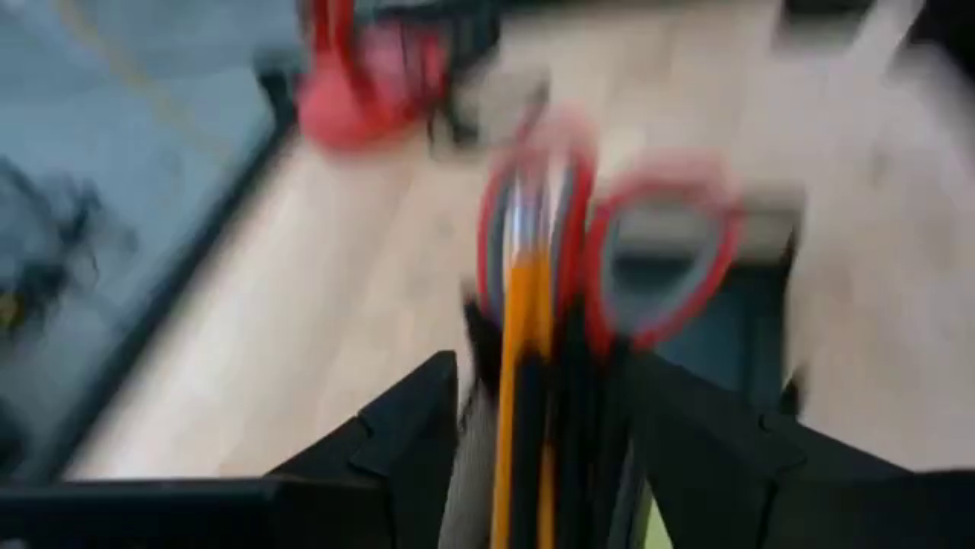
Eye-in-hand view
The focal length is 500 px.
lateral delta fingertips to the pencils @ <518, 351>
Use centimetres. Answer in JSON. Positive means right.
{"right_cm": -0.4}
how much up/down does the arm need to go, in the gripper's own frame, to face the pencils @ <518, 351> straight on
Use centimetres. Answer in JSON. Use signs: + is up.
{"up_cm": 0.3}
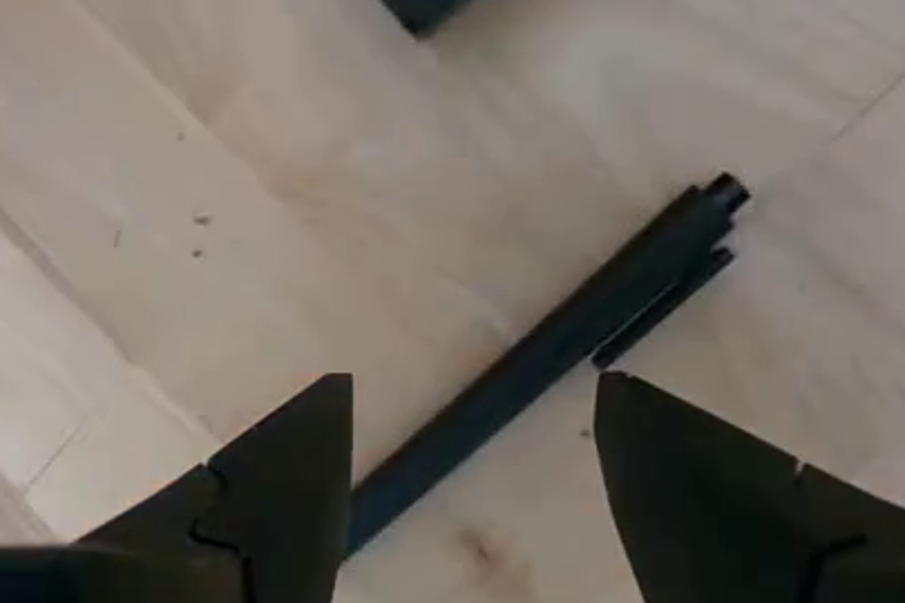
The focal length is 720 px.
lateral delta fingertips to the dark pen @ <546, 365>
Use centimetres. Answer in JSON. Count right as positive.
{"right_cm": 1.5}
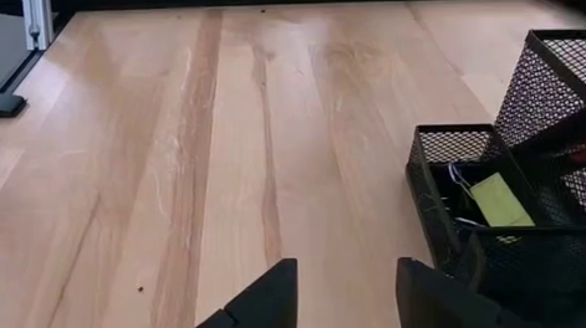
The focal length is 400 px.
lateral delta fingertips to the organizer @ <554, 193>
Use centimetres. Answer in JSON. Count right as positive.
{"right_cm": 13.1}
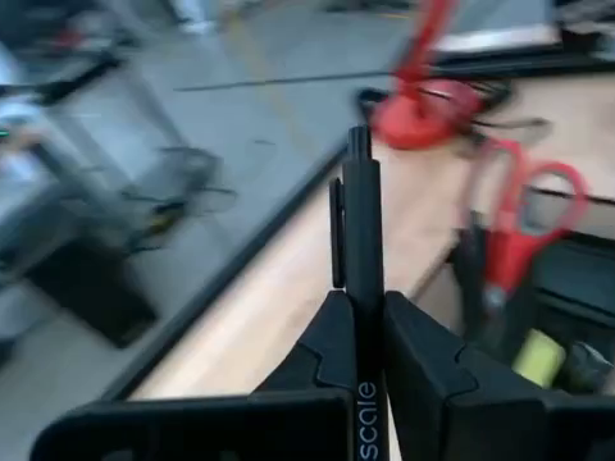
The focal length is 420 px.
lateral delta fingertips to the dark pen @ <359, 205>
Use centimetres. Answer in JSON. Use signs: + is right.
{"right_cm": -0.3}
